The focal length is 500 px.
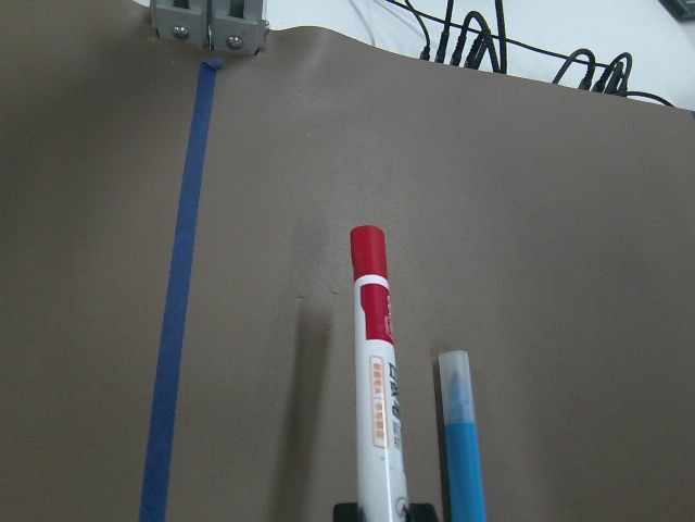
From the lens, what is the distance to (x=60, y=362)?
0.221 m

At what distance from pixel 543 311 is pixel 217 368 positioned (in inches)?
7.44

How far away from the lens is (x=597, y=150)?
38.2 cm

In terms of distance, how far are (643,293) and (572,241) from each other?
55 mm

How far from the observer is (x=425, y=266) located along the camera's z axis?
29.3 cm

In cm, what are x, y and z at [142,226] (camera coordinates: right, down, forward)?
(-10.6, -1.9, 26.2)

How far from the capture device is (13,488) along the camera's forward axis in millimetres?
196

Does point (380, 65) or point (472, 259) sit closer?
point (472, 259)

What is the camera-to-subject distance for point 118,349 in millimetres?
230

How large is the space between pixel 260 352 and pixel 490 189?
0.617 feet

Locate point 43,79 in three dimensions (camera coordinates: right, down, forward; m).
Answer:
(-0.174, -0.105, 0.288)

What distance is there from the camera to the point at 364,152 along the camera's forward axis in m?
0.323

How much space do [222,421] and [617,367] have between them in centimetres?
22.4

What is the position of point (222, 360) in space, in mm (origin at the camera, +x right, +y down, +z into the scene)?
(-59, 46, 239)

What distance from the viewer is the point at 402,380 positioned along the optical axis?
256 mm

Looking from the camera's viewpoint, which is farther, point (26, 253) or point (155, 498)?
point (26, 253)

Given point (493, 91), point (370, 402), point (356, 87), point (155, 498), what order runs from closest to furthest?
point (370, 402)
point (155, 498)
point (356, 87)
point (493, 91)

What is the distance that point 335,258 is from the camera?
0.921 ft

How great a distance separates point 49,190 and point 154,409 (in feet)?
0.418

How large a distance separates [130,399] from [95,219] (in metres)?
0.096

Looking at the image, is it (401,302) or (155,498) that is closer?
(155,498)

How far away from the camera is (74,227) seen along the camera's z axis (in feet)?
0.827

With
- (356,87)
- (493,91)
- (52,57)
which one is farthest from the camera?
(493,91)
